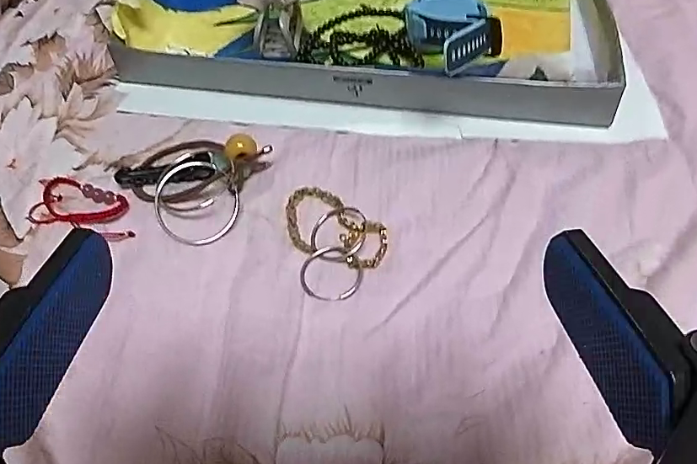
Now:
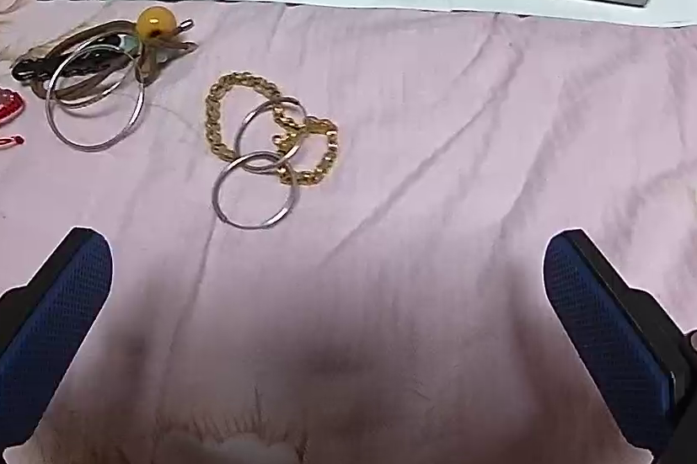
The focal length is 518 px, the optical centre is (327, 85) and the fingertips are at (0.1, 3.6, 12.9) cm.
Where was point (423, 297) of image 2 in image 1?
[456, 339]
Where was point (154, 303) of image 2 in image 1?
[265, 353]
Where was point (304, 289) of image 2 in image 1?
[373, 338]
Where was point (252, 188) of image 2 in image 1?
[328, 272]
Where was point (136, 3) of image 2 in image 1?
[214, 124]
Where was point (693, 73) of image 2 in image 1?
[643, 178]
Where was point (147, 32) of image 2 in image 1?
[235, 154]
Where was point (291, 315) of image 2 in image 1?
[365, 355]
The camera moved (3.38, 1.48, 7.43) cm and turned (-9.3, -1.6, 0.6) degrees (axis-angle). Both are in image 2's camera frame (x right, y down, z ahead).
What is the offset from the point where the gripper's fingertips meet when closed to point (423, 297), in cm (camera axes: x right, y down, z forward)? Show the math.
In image 1: (456, 339)
Lens distortion: too large to triangulate
Depth by eye ≈ 13.6 cm
Right of the camera ≈ 2.7 cm
Down from the camera ≈ 6.0 cm
Offset = (right, down, depth) − fingertips = (2.7, 6.0, 13.6) − (0.1, 3.6, 12.9) = (2.6, 2.4, 0.7) cm
If I closed now, would that point be between the fingertips? no
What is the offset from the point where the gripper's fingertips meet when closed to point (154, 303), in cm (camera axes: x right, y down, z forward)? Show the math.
In image 1: (265, 353)
Lens distortion: too large to triangulate
Depth by eye ≈ 14.3 cm
Right of the camera ≈ -5.3 cm
Down from the camera ≈ 6.7 cm
Offset = (right, down, depth) − fingertips = (-5.3, 6.7, 14.3) − (0.1, 3.6, 12.9) = (-5.4, 3.1, 1.4) cm
If I closed now, would that point be between the fingertips? no
